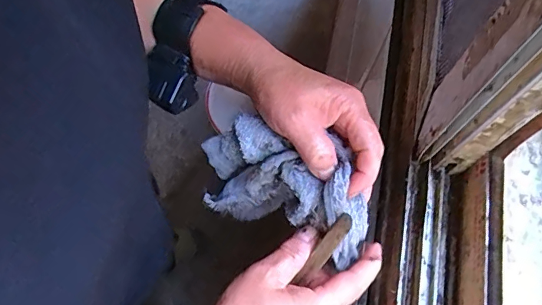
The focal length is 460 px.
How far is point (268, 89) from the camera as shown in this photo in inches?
12.82

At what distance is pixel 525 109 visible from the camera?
0.29m

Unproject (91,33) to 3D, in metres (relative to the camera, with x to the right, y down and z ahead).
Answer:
(-0.110, -0.073, 0.280)

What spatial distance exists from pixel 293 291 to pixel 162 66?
0.666ft

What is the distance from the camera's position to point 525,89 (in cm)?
27.4

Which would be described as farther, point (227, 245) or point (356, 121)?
point (227, 245)

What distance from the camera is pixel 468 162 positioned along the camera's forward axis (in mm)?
378

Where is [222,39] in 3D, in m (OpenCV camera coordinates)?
(-0.038, -0.088, 0.357)

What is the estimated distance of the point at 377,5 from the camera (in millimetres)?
1611

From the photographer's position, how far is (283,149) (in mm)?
339

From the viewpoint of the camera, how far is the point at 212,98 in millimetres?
1254

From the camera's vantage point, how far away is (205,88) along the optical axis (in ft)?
4.10

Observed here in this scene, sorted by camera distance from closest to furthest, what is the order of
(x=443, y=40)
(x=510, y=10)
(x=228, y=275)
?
(x=510, y=10), (x=443, y=40), (x=228, y=275)

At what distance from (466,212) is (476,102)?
117 millimetres

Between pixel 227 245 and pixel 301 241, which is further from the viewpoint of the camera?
pixel 227 245

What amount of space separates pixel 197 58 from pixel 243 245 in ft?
2.87

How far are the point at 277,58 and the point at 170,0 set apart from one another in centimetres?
10.6

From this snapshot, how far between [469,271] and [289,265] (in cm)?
14.7

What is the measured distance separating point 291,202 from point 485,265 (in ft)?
0.50

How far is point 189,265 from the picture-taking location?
1216mm

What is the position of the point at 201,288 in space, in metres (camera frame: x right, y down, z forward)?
(-0.182, 0.358, 1.201)

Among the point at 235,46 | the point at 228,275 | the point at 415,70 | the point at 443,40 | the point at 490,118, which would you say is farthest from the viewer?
the point at 228,275

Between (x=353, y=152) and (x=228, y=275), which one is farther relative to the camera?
(x=228, y=275)
